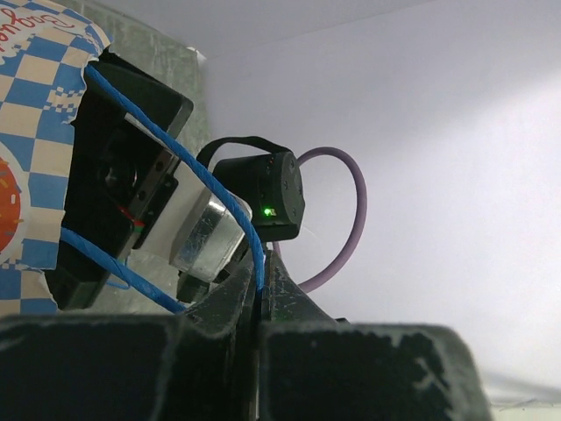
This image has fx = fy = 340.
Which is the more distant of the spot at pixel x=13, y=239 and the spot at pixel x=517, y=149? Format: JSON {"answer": "spot at pixel x=517, y=149"}
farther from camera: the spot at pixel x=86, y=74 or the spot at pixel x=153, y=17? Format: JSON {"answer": "spot at pixel x=153, y=17"}
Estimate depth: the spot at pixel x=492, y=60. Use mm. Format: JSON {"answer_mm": 684}
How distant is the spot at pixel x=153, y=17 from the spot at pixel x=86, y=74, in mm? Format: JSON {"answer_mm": 577}
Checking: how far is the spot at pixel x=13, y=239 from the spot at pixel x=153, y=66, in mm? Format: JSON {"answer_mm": 621}
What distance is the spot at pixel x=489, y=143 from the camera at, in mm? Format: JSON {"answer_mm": 719}
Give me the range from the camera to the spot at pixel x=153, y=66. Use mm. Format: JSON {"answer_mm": 678}
